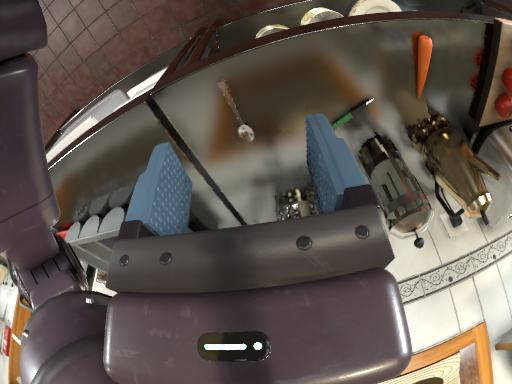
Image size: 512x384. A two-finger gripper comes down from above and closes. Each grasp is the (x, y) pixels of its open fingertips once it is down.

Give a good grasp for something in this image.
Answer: [[407, 61], [434, 62]]

